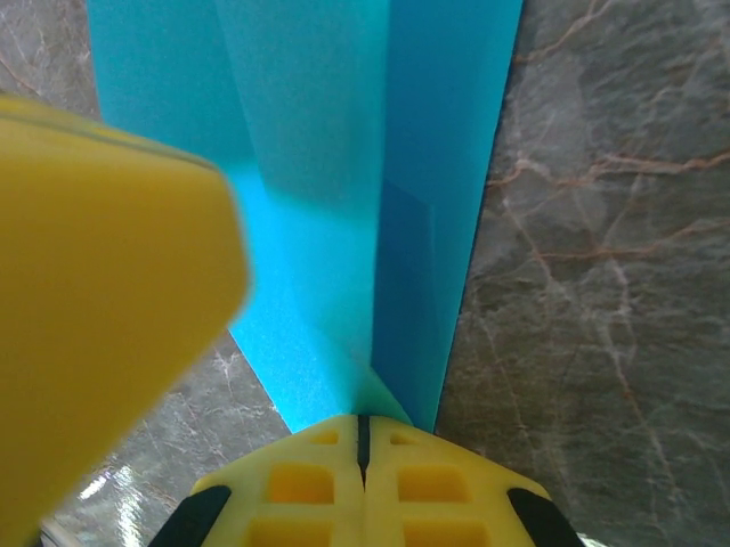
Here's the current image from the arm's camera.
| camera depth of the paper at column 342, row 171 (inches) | 2.9 |
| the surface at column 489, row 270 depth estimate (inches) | 2.7 |
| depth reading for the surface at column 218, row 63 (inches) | 3.3 |
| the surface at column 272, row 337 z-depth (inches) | 3.9 |
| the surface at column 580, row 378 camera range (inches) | 2.6 |
